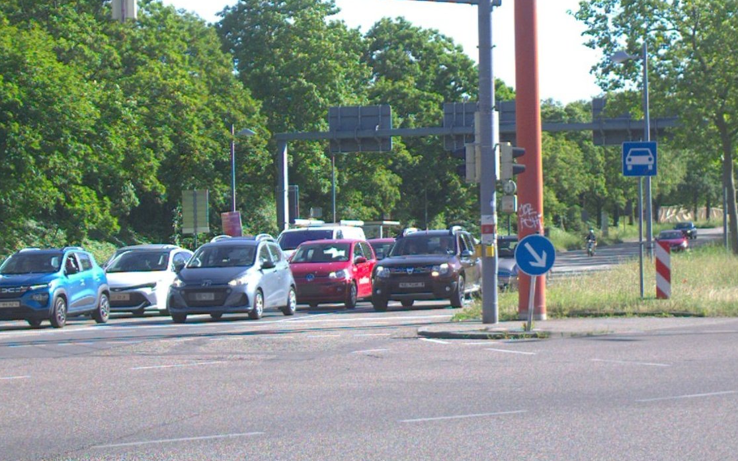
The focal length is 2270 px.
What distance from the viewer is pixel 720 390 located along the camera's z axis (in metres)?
21.0

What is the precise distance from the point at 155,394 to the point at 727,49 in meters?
49.2

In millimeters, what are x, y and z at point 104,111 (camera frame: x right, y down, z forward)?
(-8125, -3639, 69334)

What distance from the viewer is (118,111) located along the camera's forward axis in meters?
70.8

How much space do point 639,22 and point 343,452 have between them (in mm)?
59461

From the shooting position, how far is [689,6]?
72.1m

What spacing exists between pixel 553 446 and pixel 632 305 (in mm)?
23321

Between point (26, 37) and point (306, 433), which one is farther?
point (26, 37)

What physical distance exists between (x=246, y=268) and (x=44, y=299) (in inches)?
147

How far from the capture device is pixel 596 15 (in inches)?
2872

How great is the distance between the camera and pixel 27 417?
60.1ft

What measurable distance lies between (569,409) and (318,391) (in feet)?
9.71

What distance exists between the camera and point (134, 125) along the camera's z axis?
73131mm

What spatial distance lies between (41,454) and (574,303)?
79.0 ft

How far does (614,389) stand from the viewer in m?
21.2

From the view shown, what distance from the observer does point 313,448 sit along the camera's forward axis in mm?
15445

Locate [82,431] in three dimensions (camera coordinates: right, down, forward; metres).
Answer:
(-2.13, 1.48, 16.78)

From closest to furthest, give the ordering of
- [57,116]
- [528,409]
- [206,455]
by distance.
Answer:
[206,455], [528,409], [57,116]

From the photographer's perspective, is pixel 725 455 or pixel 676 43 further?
pixel 676 43

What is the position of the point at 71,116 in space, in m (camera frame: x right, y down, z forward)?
(-9.68, -3.69, 73.54)

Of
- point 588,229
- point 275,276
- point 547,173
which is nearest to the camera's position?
point 588,229

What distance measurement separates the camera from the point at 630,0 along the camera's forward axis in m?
72.5
